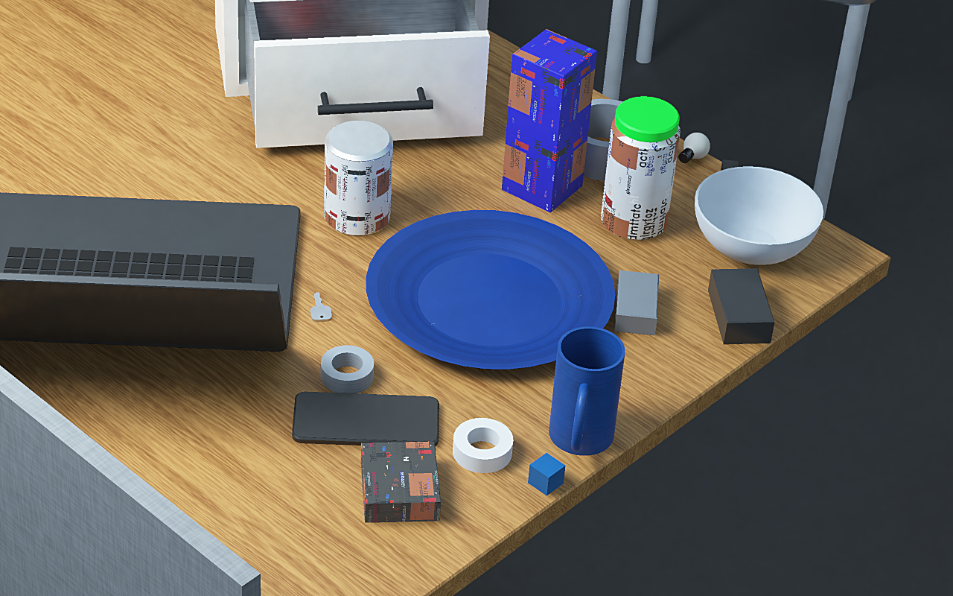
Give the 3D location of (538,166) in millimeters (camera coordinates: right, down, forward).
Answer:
(70, -147, 2422)

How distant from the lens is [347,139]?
92.47 inches

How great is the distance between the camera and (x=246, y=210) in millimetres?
2402

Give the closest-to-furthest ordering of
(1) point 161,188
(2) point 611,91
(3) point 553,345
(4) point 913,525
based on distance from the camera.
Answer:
(3) point 553,345 < (1) point 161,188 < (4) point 913,525 < (2) point 611,91

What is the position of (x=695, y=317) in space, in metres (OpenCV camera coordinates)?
(0.235, 0.021, 2.322)

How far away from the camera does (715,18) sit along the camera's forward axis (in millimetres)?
4196

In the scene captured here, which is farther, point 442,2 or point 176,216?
point 442,2

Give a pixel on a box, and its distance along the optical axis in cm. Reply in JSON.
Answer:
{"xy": [400, 482], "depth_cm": 206.5}

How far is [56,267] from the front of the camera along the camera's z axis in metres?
2.307

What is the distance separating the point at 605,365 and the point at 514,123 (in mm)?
382

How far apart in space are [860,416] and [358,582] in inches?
59.40

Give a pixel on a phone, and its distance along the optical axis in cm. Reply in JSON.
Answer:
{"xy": [364, 419], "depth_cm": 215.8}

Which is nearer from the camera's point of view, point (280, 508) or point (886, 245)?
point (280, 508)

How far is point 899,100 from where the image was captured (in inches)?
157.99

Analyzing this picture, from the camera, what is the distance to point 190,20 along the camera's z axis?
2.714 meters

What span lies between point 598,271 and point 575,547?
2.744 ft

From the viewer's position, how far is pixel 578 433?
6.819 feet

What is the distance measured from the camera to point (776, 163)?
3836 millimetres

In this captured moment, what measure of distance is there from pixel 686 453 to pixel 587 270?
0.958 metres
